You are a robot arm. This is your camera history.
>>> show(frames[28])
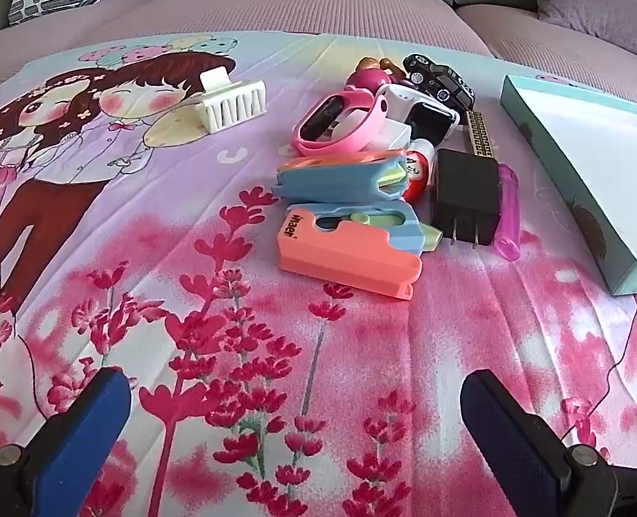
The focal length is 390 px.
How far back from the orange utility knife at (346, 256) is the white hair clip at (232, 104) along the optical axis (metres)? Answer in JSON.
{"estimate_m": 0.093}
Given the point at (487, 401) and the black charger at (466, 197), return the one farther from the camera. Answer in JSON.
{"estimate": "black charger at (466, 197)"}
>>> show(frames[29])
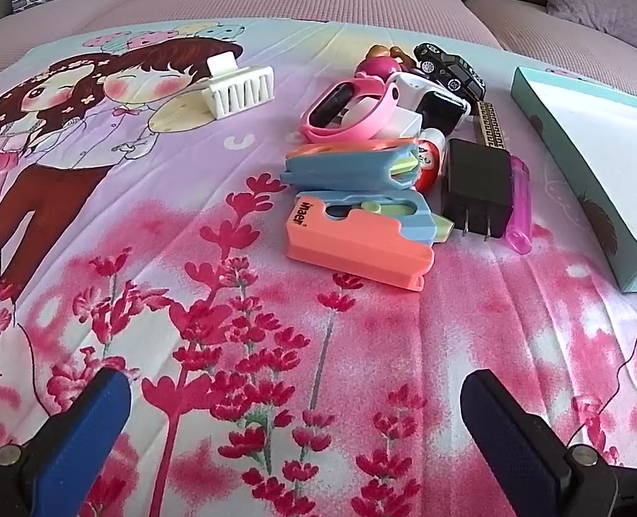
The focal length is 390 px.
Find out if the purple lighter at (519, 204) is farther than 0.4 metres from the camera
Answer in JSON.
{"estimate": false}
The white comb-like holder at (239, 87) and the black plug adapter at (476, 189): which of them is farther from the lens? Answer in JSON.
{"estimate": "white comb-like holder"}
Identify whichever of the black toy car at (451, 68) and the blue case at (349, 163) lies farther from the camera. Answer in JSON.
{"estimate": "black toy car"}
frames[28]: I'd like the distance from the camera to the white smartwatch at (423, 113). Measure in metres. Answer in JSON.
{"estimate_m": 0.262}
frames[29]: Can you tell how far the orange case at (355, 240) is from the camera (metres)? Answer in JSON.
{"estimate_m": 0.175}
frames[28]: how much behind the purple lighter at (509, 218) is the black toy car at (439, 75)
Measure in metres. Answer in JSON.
{"estimate_m": 0.074}
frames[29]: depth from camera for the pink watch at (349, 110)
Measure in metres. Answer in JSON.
{"estimate_m": 0.248}
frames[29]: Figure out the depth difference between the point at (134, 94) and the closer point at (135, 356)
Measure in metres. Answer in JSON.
{"estimate_m": 0.154}
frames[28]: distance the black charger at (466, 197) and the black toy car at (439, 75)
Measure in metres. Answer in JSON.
{"estimate_m": 0.142}
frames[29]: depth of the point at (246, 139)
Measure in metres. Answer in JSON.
{"estimate_m": 0.258}
